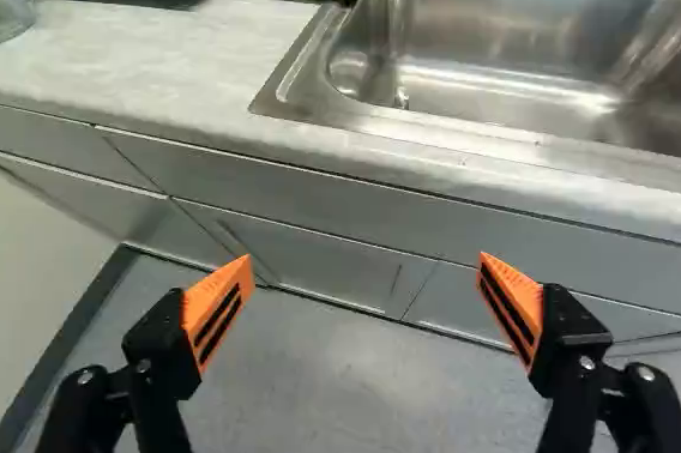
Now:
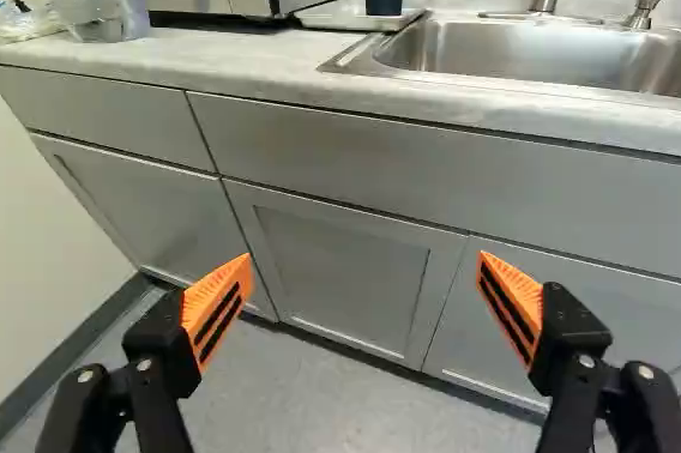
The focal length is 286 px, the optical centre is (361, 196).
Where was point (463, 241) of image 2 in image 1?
[433, 262]
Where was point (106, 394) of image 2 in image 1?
on the gripper
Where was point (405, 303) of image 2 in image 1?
[382, 288]
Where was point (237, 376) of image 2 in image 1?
[238, 331]
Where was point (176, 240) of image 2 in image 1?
[147, 230]
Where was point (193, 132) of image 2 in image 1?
[123, 161]
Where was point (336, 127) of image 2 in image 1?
[285, 177]
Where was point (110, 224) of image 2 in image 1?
[73, 212]
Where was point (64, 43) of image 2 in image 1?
out of view
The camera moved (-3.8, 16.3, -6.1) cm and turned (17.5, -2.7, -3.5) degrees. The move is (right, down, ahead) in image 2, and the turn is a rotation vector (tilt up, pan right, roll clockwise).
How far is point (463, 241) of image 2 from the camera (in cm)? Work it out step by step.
Same point in image 1: (433, 262)
Lens distortion: small
Without the rotation = (433, 262) rotated by (-17.5, 2.7, 3.5) degrees = (451, 372)
Disparity in y = 372 - 241 = 131 px
Pixels from centre = 372 - 196 = 176 px
Depth = (focal length * move down - pixels from centre * move ahead) / disparity = (286 * 16.3 - 176 * (-6.1)) / 131 = (4661.8 - (-1073.6)) / 131 = 5735.4 / 131 = 43.8 cm
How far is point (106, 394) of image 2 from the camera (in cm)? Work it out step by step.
Same point in image 1: it moves with the camera, so can't triangulate
Depth: about 9.9 cm
